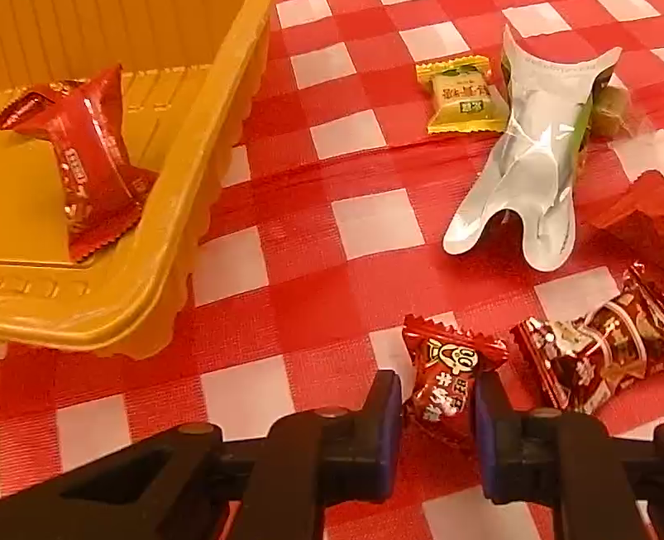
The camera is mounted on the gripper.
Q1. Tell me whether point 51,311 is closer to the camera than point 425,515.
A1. yes

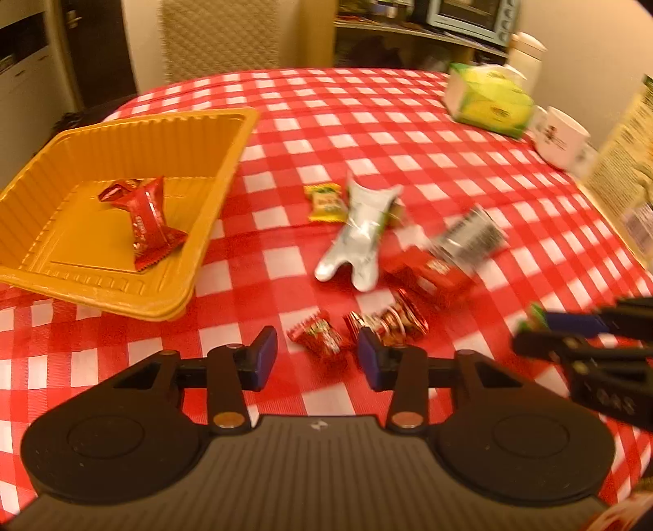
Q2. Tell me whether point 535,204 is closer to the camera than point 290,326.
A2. no

